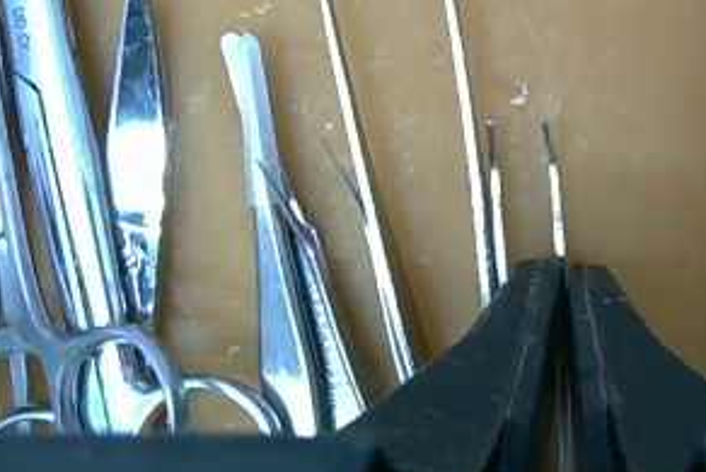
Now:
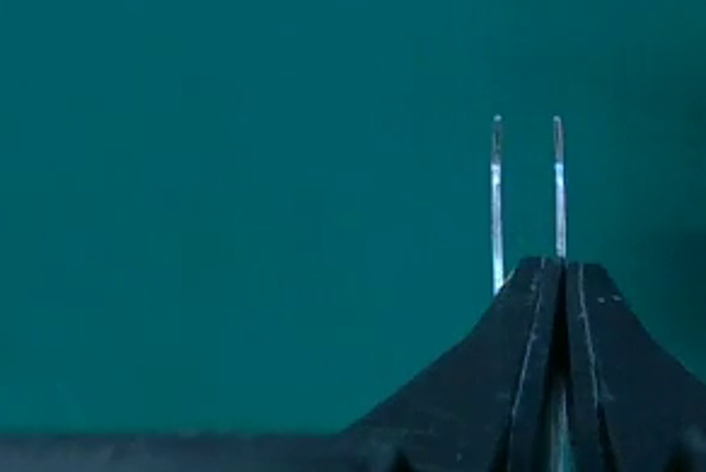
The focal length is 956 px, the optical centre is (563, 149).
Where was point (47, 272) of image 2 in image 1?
out of view
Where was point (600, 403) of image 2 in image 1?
on the gripper
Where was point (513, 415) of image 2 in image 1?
on the gripper
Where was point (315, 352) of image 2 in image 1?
out of view
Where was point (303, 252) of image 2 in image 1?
out of view
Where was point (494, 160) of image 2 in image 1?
out of view
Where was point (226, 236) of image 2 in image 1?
out of view
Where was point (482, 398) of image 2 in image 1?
on the gripper
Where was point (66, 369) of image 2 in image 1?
out of view
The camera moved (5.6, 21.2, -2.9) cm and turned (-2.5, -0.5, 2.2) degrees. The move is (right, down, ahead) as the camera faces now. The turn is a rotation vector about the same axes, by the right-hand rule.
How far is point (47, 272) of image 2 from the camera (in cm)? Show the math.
Match in image 1: out of view, so can't triangulate
Estimated depth ≈ 21.6 cm
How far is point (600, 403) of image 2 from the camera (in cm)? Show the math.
Match in image 1: it moves with the camera, so can't triangulate
Estimated depth ≈ 8.7 cm
